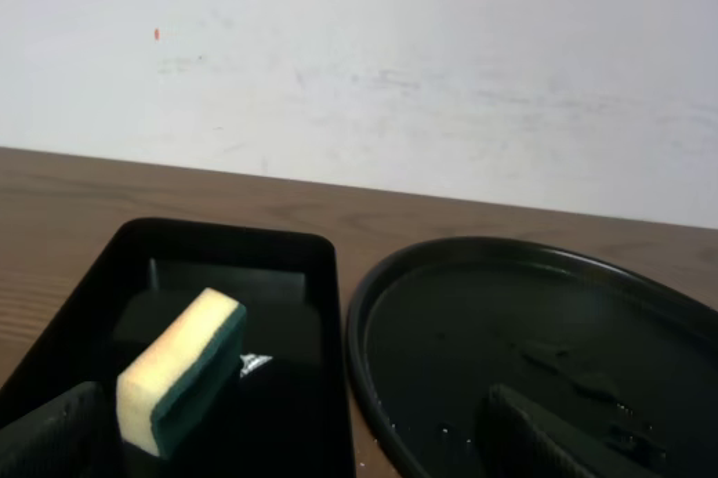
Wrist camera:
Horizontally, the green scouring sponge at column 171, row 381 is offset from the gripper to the left.
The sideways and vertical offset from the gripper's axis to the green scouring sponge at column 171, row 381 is 6.4 centimeters left and 9.6 centimeters down.
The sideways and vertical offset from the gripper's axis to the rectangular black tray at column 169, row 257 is 11.7 centimeters left and 12.0 centimeters down.
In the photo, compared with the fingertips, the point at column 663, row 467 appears lower.
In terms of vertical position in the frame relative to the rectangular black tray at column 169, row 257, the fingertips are further down.
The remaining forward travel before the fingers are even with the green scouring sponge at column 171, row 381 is 11.2 centimeters.
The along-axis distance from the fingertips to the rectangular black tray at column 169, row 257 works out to 30.4 centimeters.
